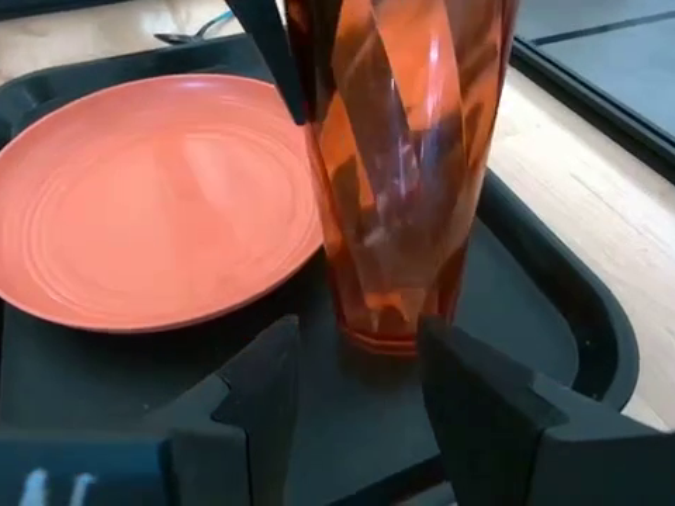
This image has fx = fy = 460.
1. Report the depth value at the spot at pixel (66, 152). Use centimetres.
32.8 cm
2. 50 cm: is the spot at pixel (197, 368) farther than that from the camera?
no
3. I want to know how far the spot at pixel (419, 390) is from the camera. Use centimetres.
23.9 cm
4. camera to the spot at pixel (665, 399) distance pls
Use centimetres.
24.0 cm
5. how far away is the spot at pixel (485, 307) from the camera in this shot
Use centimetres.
27.2 cm
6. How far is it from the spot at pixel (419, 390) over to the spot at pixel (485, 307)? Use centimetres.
6.8 cm
